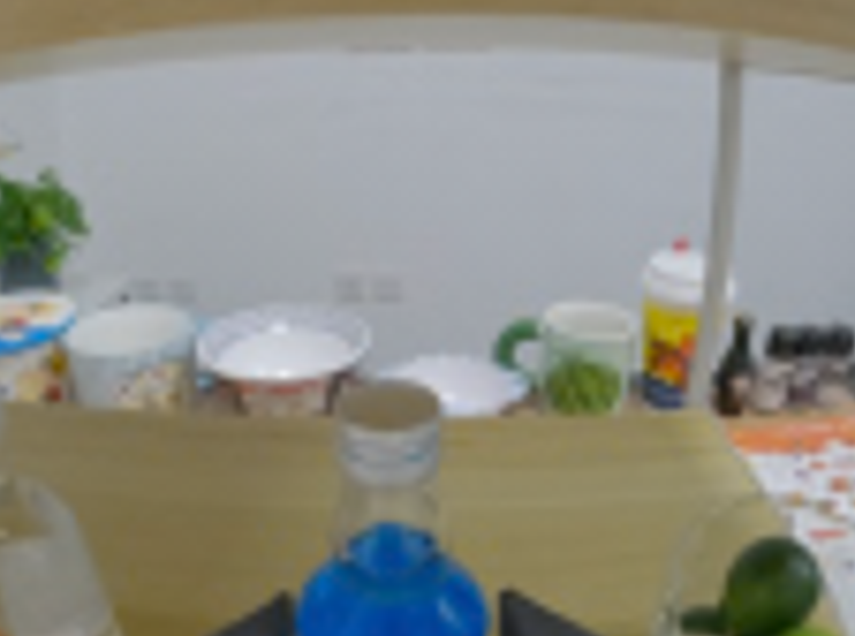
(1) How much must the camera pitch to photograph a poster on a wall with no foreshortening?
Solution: 23 degrees
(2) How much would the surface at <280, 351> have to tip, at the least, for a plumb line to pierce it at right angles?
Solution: 12 degrees
